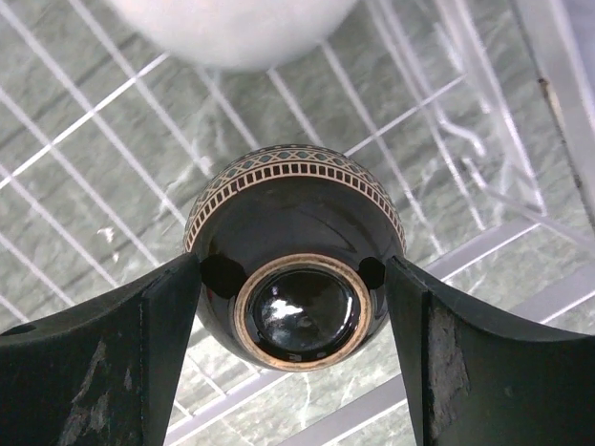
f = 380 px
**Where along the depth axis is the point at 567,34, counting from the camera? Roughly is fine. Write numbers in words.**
twenty-one centimetres

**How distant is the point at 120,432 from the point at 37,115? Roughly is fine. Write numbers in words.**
twenty centimetres

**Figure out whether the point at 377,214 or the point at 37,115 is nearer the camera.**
the point at 377,214

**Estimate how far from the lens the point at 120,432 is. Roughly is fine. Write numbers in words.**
eight centimetres

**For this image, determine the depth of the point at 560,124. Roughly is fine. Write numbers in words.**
twenty-three centimetres

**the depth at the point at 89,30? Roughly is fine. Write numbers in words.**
twenty centimetres

